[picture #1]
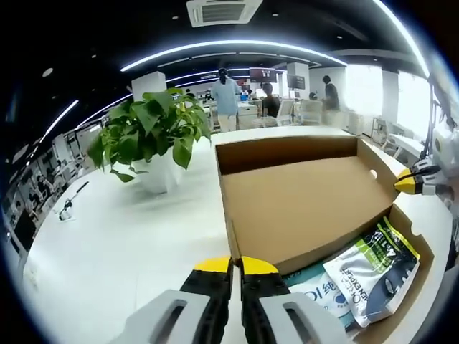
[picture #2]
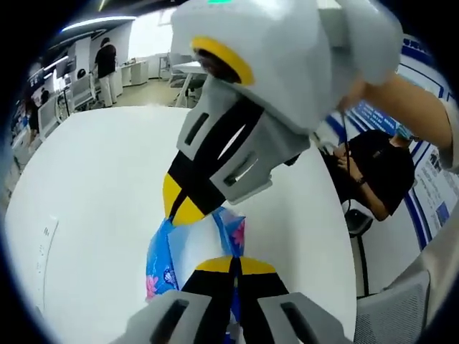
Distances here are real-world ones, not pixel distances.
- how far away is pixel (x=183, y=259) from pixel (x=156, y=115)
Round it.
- 42 cm
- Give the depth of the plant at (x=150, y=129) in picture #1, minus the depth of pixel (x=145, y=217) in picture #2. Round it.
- 6 cm
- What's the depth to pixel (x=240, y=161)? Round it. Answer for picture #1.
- 24 cm
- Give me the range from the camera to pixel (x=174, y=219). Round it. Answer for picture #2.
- 12 cm
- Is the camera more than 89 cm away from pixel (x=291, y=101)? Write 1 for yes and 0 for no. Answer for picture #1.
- 1
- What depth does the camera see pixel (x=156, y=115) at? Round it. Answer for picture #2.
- 37 cm
